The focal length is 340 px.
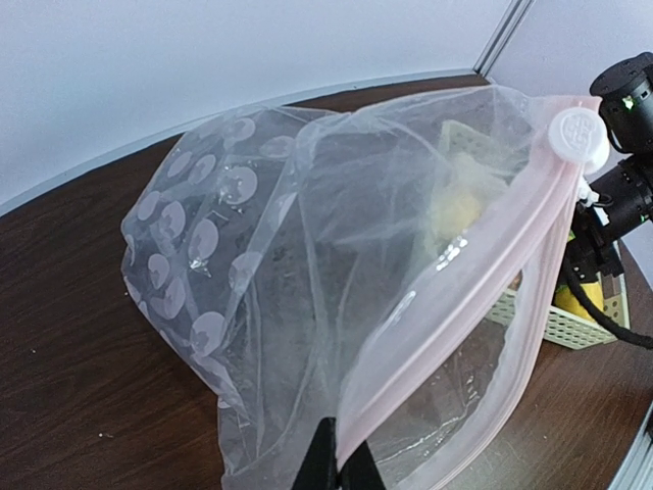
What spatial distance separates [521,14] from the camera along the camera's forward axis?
0.523 meters

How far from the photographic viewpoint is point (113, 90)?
0.307m

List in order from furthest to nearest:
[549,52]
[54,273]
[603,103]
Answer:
[549,52] → [54,273] → [603,103]

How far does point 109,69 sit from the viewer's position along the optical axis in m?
0.284

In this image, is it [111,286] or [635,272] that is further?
[635,272]

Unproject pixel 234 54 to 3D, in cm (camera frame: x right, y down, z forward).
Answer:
(-12.6, -25.1, 36.8)

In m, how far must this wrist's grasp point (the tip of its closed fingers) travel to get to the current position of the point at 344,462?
0.026

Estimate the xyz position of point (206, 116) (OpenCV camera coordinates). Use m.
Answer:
(-0.176, -0.190, 0.424)

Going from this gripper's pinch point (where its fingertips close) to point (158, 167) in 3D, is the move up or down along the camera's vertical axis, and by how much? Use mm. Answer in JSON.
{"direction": "up", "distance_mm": 156}

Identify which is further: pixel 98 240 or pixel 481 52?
pixel 481 52

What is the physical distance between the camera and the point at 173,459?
0.775ft

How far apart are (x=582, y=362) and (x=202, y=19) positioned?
24.89 inches

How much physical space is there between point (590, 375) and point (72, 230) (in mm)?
665

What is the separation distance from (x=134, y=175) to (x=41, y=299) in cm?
17.8

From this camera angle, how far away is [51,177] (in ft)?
1.082

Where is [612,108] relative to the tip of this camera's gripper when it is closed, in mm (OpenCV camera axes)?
(206, -162, 89)

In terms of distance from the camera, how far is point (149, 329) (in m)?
0.283

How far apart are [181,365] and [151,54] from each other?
331 mm

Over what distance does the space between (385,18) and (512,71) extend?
1.207 feet

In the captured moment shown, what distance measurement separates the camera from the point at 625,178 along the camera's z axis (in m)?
0.212

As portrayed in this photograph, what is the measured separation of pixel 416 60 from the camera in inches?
21.89

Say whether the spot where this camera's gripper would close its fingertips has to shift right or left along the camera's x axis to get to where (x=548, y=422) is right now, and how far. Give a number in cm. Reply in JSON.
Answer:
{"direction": "right", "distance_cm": 24.9}

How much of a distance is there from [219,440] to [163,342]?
10.1 centimetres

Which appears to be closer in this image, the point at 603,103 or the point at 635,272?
the point at 603,103

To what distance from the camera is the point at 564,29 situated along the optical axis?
0.472 metres

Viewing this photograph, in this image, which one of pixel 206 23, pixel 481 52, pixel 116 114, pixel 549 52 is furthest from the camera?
pixel 481 52

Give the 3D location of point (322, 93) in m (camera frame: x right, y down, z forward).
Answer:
(-0.019, -0.246, 0.483)
